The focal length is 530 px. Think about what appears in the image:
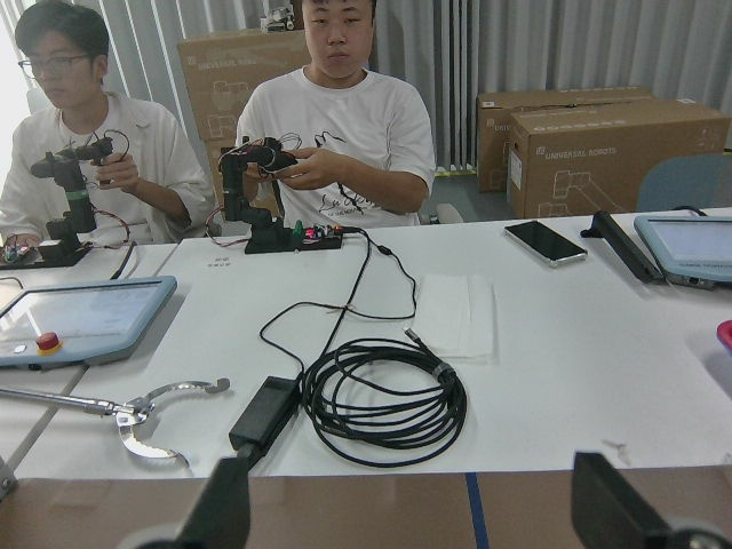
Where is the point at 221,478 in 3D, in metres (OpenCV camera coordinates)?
(-0.037, 0.051, 0.130)

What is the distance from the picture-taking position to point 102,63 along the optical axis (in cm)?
131.1

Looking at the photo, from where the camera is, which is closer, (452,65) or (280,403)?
(280,403)

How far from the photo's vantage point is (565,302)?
833 mm

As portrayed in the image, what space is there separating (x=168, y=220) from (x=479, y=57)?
2.146 meters

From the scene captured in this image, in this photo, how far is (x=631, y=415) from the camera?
630mm

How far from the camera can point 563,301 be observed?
836mm

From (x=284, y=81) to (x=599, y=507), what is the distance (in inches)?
54.57

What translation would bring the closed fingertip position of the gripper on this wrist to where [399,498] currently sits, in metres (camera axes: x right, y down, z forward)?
(0.014, 0.145, 0.318)

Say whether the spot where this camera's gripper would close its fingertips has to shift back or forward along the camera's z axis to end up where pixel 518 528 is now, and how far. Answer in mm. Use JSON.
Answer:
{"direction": "forward", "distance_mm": 283}

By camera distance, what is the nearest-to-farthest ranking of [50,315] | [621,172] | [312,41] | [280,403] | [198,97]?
[280,403], [50,315], [312,41], [621,172], [198,97]

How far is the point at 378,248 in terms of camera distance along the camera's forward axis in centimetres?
102.7

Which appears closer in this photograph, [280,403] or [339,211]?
[280,403]

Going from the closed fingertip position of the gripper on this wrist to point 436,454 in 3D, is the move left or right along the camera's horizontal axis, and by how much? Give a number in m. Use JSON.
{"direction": "right", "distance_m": 0.062}

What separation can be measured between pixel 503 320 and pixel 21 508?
634 millimetres

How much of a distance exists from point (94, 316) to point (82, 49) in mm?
749

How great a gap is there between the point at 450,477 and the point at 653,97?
2.782 metres

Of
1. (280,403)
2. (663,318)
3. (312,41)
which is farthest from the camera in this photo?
(312,41)

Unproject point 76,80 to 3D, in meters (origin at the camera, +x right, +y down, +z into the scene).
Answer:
(-0.708, -0.455, 1.258)

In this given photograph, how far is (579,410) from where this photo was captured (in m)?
0.646

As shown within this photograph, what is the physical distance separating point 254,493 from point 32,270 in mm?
842

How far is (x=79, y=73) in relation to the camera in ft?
4.128

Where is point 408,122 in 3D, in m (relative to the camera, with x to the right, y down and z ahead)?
(0.094, -0.382, 1.361)

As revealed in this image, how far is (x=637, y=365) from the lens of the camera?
702 mm

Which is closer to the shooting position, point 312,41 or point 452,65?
point 312,41

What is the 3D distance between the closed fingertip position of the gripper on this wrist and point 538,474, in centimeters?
37.7

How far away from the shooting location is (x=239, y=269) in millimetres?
1011
